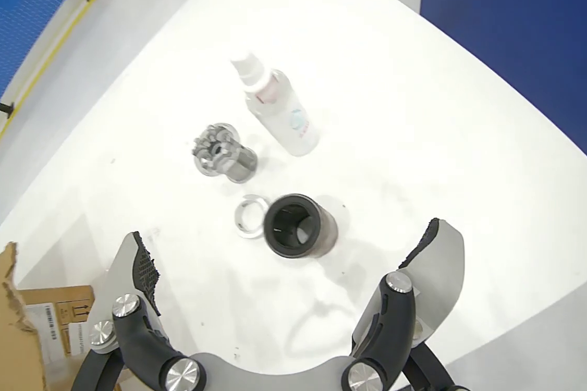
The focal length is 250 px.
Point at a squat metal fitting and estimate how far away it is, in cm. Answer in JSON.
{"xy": [223, 151], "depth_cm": 24.4}
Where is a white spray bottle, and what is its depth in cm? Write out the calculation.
Location: (279, 108)
Opposite edges: (253, 115), (294, 92)
Apparent span = sqrt((294 - 253)**2 + (115 - 92)**2) = 47 px
True span ~ 3.8 cm
Distance = focal length * true span / apparent span = 250 * 3.8 / 47 = 20.2 cm
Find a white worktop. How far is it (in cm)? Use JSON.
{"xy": [433, 124], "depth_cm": 22.8}
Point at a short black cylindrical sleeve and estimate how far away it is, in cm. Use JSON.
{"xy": [301, 229], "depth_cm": 25.8}
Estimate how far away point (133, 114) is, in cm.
40.7
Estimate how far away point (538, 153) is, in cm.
19.1
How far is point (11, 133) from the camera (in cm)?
213.6
